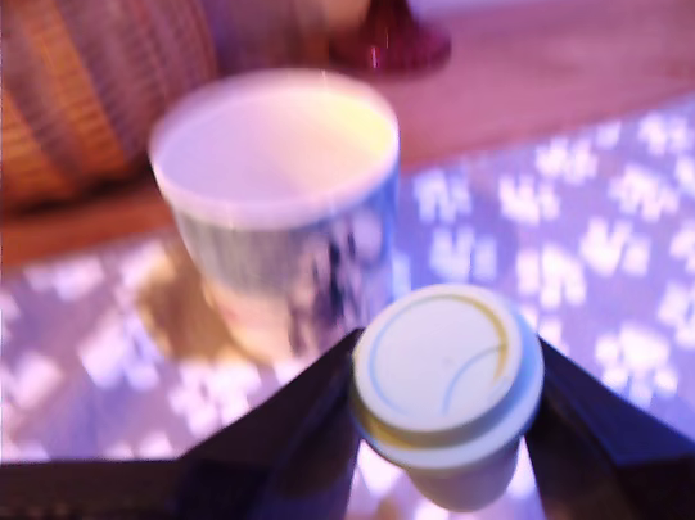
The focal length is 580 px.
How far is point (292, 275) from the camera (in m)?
0.189
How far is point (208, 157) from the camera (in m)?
0.221
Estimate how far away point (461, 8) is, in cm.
49.7
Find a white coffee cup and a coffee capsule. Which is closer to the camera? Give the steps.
White coffee cup: pixel (276, 194), depth ≈ 24.8 cm
Coffee capsule: pixel (445, 381), depth ≈ 9.8 cm
Comparison: 9.8 < 24.8
Answer: coffee capsule
